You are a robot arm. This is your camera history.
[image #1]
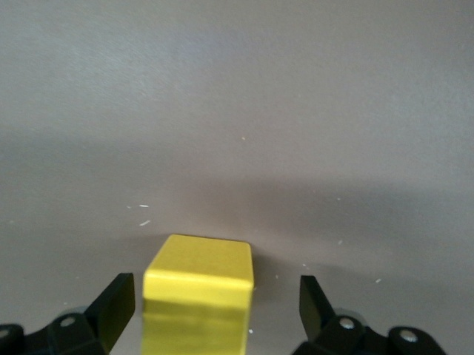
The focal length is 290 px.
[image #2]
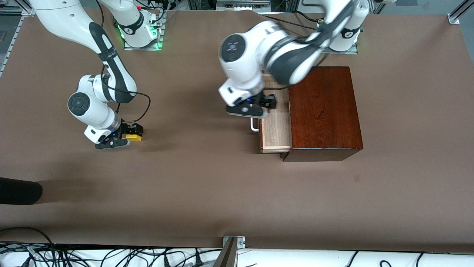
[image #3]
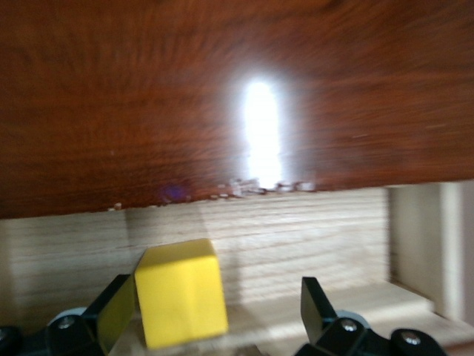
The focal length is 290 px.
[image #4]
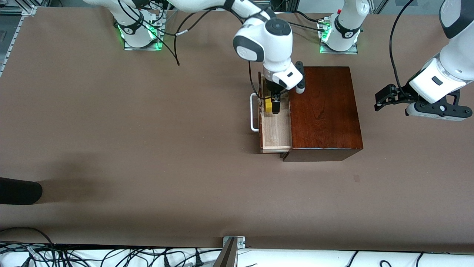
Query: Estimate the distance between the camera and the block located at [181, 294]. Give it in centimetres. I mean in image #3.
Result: Roughly 17.2 cm.
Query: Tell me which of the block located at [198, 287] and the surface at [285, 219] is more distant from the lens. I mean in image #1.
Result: The surface at [285, 219], by depth.
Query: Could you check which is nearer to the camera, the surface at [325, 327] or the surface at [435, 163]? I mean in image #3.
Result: The surface at [325, 327] is in front.
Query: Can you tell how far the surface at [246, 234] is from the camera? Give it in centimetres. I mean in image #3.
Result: Its depth is about 23.6 cm.
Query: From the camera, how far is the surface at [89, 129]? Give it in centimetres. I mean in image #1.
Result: 16.5 cm or so.
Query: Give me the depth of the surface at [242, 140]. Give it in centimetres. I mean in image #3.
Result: It's roughly 14.3 cm from the lens.
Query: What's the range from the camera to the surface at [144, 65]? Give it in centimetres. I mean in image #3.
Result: Around 13.4 cm.
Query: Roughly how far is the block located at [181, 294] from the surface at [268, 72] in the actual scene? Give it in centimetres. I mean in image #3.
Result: Roughly 13.6 cm in a straight line.
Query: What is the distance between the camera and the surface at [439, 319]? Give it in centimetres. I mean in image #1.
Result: 17.9 cm from the camera.
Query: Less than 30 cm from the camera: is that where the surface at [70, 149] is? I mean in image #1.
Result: yes
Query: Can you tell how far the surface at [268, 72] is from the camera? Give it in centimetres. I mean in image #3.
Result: Somewhere near 14.5 cm.
